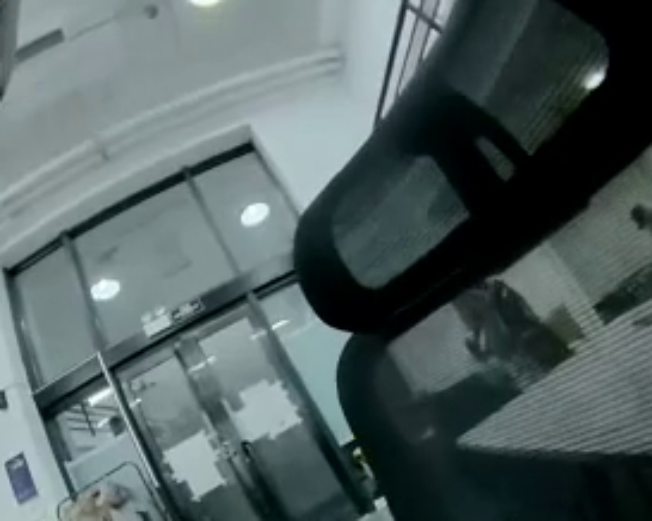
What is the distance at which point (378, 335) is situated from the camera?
1.210 ft

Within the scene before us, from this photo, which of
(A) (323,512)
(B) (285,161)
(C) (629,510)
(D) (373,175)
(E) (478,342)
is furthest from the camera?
(B) (285,161)

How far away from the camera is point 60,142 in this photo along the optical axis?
148.18 inches

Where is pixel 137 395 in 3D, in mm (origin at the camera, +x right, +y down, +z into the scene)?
(-1938, 1271, 3266)

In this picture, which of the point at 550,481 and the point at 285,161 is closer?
the point at 550,481

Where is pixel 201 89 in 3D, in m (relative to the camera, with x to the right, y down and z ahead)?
(-1.423, -2.019, 4.156)

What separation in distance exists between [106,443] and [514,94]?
4133 mm

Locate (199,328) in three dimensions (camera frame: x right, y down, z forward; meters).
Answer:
(-1.311, 0.660, 3.599)

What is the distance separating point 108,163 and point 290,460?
3973mm

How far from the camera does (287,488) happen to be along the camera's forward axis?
2937mm

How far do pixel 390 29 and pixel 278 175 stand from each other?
1924 millimetres

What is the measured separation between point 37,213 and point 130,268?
140.7 centimetres

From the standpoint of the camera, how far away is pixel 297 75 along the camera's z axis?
14.909 feet

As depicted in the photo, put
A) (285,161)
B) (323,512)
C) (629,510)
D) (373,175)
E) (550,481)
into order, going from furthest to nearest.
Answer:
(285,161) → (323,512) → (373,175) → (550,481) → (629,510)

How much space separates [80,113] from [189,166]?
142.2cm

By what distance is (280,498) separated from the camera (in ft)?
9.50

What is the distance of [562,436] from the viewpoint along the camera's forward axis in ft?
0.68

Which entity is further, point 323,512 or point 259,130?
point 259,130

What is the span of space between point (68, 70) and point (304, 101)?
105.99 inches

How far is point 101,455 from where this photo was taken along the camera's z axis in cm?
298.3

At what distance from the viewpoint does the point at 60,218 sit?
156.26 inches

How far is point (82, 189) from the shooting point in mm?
4011
